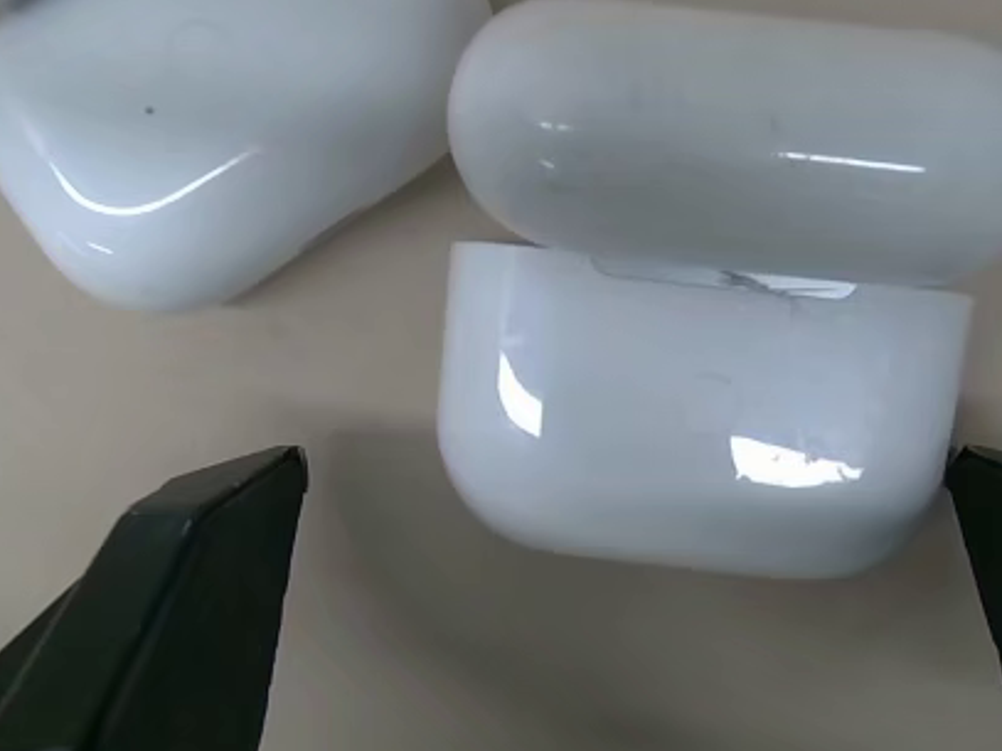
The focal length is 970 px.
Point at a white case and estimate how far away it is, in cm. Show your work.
Location: (707, 291)
Edge pixels: (706, 567), (764, 18)
Apparent size = √((764 - 706)² + (567 - 18)²) = 552 px
True size ≈ 4.8 cm
Depth = focal length · true size / apparent size = 970 · 4.8 / 552 = 8.4 cm
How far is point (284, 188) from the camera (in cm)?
8.8
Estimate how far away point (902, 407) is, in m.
0.09
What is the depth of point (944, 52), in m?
0.07
